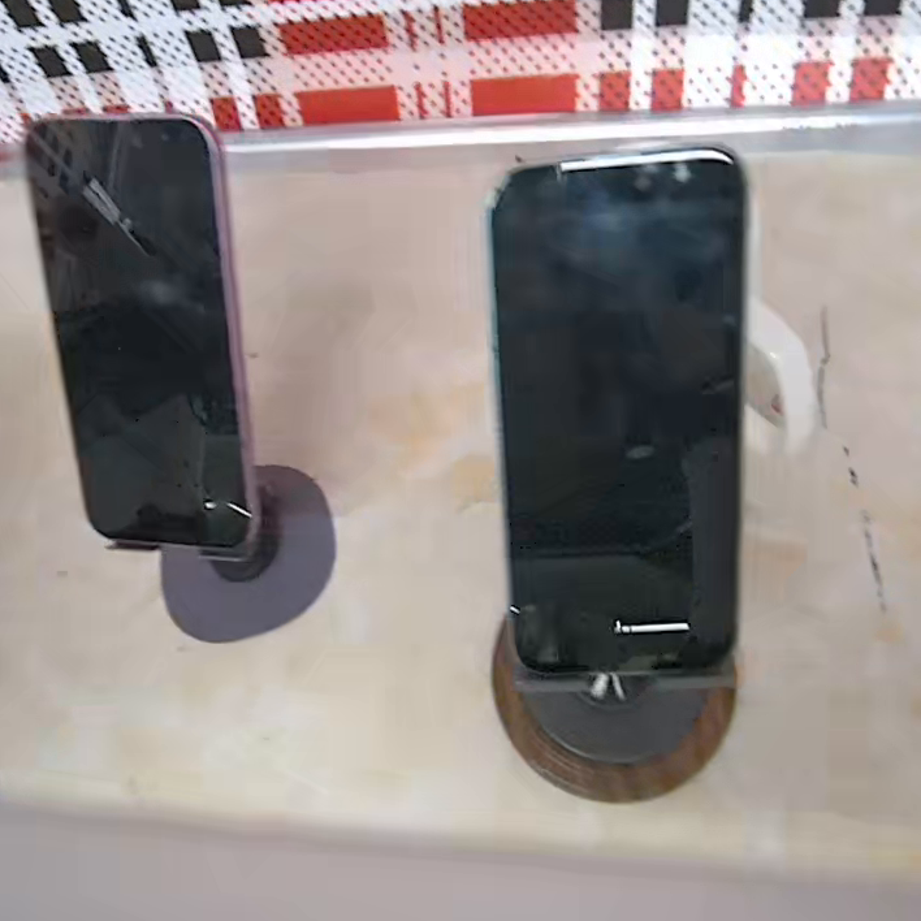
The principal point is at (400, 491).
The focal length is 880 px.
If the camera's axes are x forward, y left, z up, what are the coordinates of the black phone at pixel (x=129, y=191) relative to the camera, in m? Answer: (0.292, 0.099, 0.094)
